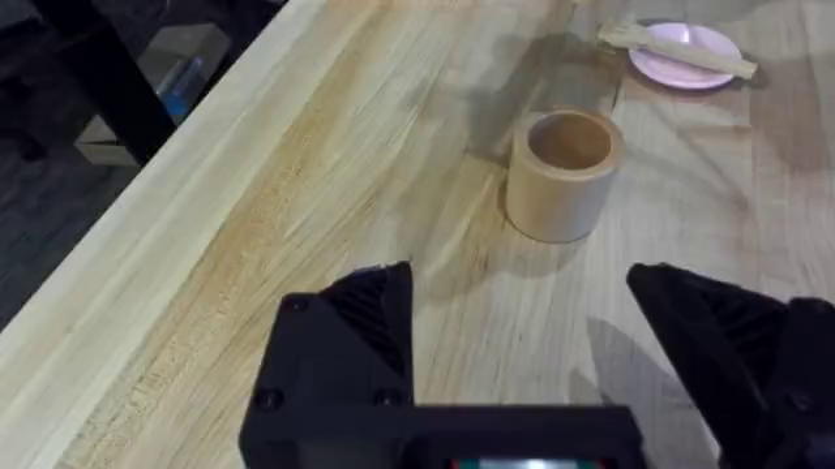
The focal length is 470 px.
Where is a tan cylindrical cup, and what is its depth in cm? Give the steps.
Location: (566, 138)
Edge pixels: (553, 241), (573, 110)
Apparent span = sqrt((573 - 553)^2 + (241 - 110)^2) = 133 px
Physical span: about 7.6 cm
Depth = focal length * physical span / apparent span = 470 * 7.6 / 133 = 26.9 cm
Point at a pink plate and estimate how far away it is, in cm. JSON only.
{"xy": [680, 76], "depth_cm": 35.2}
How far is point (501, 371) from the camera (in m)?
0.245
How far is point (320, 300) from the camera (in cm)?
15.0
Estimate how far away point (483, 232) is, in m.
0.295
